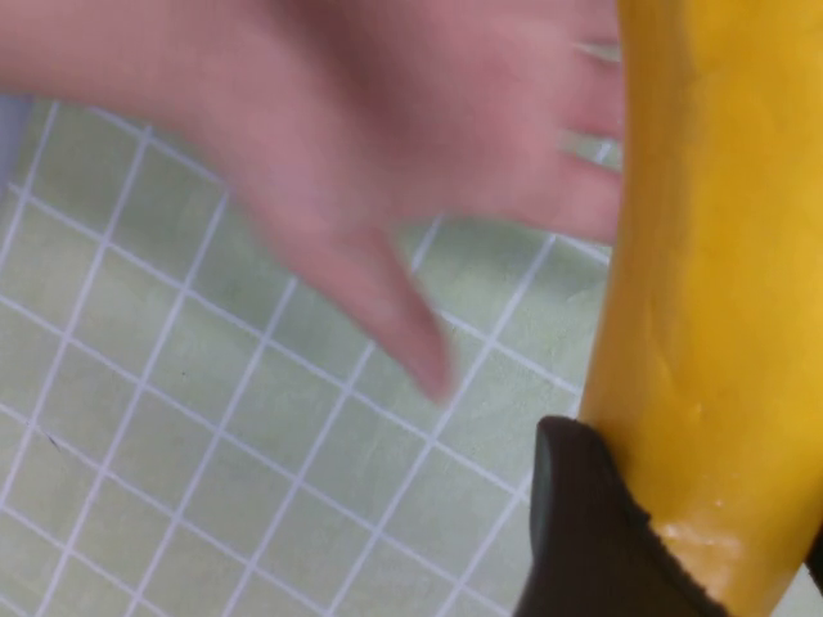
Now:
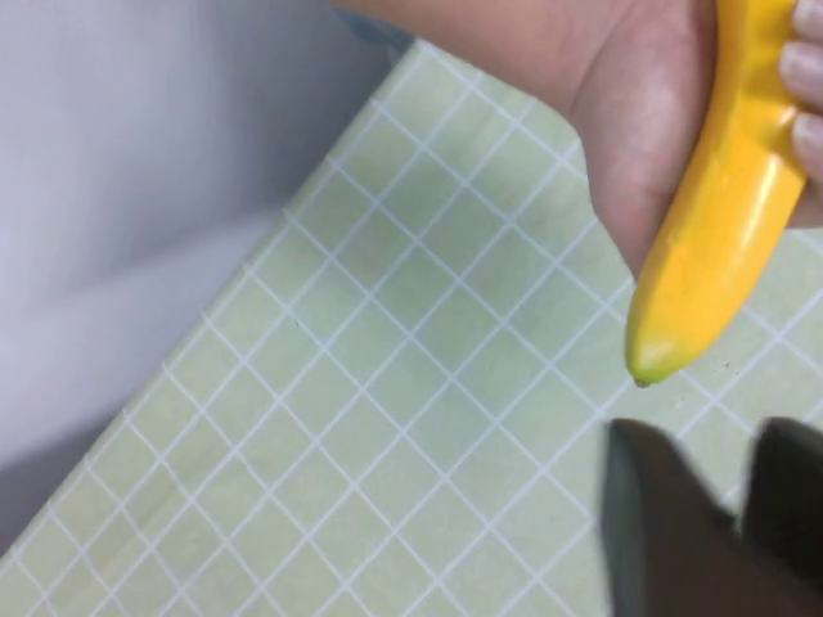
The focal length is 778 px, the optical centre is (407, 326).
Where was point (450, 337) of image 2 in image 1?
[272, 419]
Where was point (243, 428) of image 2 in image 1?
[31, 589]
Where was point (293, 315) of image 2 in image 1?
[41, 426]
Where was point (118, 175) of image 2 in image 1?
out of view
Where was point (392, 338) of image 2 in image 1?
[191, 435]
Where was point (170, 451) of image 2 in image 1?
out of view
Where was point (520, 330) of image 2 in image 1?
[368, 394]
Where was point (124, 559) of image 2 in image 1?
out of view
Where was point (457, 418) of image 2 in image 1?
[314, 529]
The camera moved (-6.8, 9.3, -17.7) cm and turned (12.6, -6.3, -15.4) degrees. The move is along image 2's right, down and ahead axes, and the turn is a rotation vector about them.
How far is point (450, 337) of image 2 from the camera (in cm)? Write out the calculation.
Same point in image 1: (272, 419)
Lens distortion: small
Corrected for the turn = (272, 419) rotated by (-12.6, 6.3, 15.4) degrees = (310, 565)
Parallax in y = 565 - 337 = 228 px
Pixels from centre = 565 - 326 = 239 px
Depth = (focal length × move down - pixels from centre × move ahead) / parallax = (778 × 9.3 - 239 × (-17.7)) / 228 = (7235.4 - (-4230.3)) / 228 = 11465.7 / 228 = 50.3 cm
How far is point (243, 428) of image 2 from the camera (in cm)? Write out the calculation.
Same point in image 1: (31, 589)
Lens distortion: small
Corrected for the turn = (31, 589) rotated by (-12.6, 6.3, 15.4) degrees = (23, 668)
Parallax in y = 668 - 428 = 240 px
Pixels from centre = 668 - 326 = 342 px
Depth = (focal length × move down - pixels from centre × move ahead) / parallax = (778 × 9.3 - 342 × (-17.7)) / 240 = (7235.4 - (-6053.4)) / 240 = 13288.8 / 240 = 55.4 cm
